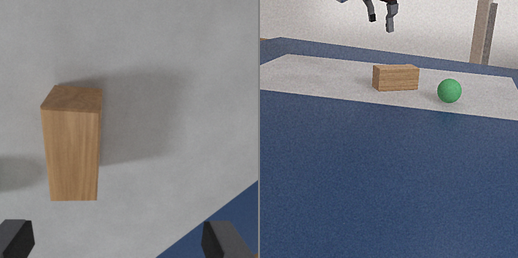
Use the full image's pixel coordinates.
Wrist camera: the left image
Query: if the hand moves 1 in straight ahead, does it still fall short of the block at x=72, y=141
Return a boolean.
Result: True
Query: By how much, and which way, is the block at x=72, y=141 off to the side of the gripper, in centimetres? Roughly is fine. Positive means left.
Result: 4
